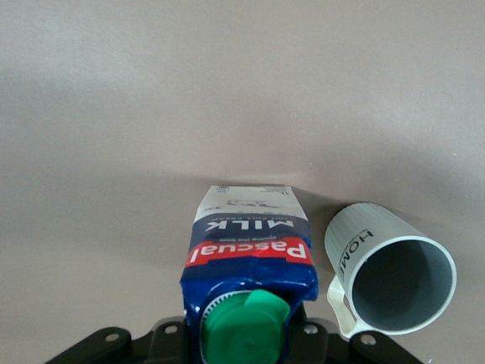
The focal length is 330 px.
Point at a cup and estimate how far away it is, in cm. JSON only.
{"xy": [366, 236], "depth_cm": 24.6}
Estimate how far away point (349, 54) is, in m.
0.28
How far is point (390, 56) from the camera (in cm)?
28.6
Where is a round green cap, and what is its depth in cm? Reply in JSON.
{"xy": [244, 328], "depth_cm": 11.3}
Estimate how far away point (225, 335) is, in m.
0.11
